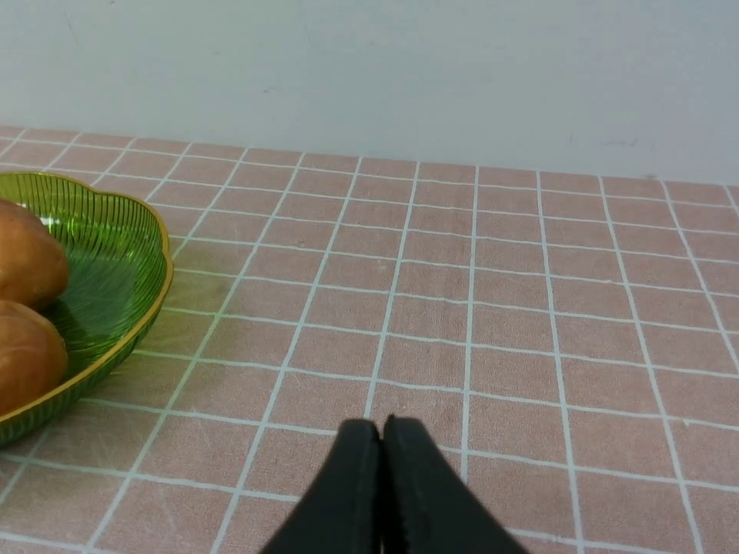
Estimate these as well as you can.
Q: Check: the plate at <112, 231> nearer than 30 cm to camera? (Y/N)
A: N.
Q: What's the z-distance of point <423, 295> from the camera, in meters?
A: Approx. 0.420 m.
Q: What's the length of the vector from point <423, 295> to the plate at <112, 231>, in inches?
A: Approx. 7.5 in.
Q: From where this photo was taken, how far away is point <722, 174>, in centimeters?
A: Approx. 55.2 cm.
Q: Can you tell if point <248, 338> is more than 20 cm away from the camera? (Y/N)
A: Y.
